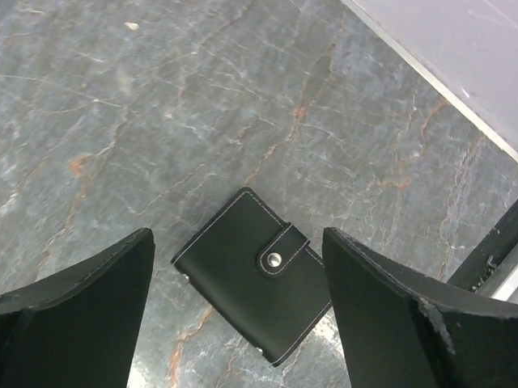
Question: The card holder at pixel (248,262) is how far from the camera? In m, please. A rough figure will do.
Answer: 0.25 m

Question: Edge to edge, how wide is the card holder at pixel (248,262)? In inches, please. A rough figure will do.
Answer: 4 in

